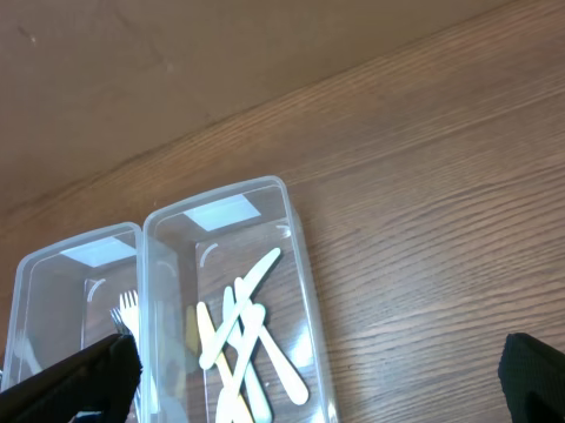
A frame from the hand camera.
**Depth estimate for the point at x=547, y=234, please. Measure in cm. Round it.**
It's 40 cm away.

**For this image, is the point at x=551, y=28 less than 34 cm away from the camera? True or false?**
false

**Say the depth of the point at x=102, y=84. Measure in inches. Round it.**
20 in or so.

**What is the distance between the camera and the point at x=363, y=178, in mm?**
Approximately 511 mm.

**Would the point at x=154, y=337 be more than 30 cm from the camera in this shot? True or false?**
true

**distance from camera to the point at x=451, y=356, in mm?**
Roughly 398 mm.

